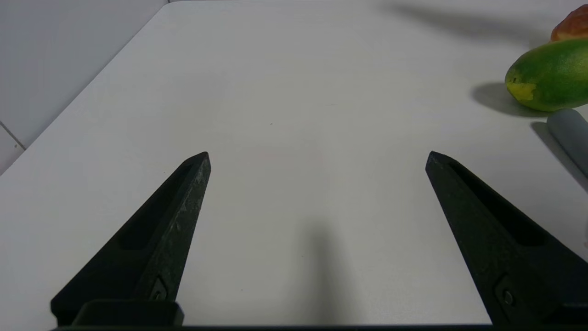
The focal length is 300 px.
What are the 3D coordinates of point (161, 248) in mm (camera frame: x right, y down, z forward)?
(-40, 26, 91)

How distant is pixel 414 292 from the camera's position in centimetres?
20.7

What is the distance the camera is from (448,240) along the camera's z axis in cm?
23.3

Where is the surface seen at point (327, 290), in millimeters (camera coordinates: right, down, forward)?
(26, 90, 210)

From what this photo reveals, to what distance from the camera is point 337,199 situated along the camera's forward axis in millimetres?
264

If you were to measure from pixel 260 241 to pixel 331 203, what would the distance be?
0.070m

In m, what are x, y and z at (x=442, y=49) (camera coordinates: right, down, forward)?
(0.230, -0.173, 0.447)

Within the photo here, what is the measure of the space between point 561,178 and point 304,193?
237mm

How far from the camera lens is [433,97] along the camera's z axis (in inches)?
14.33

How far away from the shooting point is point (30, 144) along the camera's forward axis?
33.6cm

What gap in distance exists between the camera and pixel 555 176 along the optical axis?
0.272 metres

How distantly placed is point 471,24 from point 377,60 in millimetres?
219

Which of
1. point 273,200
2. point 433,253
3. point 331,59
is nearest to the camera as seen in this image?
point 433,253

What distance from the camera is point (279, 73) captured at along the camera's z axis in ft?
1.372

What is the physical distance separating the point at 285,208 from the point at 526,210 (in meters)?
0.207

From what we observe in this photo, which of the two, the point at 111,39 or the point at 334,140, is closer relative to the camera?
the point at 334,140

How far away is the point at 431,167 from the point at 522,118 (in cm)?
27.3

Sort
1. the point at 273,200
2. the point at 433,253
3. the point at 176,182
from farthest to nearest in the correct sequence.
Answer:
the point at 273,200 → the point at 433,253 → the point at 176,182

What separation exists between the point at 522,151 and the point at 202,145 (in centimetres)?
33.0

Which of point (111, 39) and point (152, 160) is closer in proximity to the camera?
point (152, 160)

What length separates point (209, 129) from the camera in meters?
0.338

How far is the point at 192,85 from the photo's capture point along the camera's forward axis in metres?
0.405

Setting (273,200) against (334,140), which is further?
(334,140)
